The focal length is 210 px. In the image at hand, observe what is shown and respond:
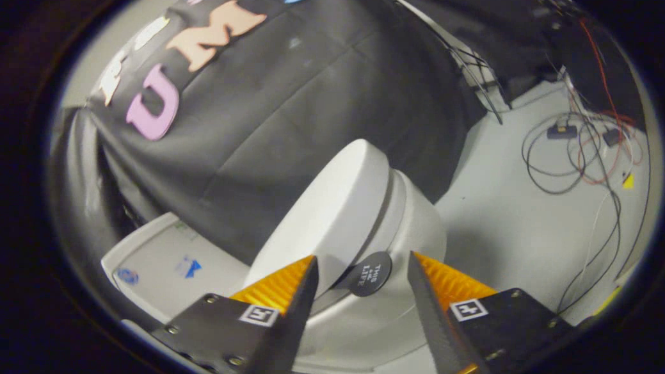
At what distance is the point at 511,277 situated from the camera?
280 mm

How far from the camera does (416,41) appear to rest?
0.60 meters

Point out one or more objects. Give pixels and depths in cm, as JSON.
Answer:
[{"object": "black cloth wall", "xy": [306, 100], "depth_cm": 63.3}]

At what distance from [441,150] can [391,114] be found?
0.27 metres

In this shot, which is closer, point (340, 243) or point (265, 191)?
point (340, 243)

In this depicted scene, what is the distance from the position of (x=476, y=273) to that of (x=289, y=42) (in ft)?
3.24

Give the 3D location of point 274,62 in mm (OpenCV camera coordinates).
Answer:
(-219, -485, 588)

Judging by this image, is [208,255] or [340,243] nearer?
[340,243]

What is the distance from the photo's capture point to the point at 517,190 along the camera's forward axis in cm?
44.7

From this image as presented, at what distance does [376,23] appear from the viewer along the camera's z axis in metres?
0.55

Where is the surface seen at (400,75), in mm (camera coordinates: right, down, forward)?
(231, -455, 621)

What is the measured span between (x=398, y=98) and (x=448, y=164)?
1.208 ft

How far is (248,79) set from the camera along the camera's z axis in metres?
0.60

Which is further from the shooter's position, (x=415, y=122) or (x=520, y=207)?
(x=415, y=122)

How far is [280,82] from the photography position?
0.61 metres

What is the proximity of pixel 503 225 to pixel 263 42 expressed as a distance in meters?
1.03

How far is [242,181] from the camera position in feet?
2.31

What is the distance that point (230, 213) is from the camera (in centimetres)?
74.0
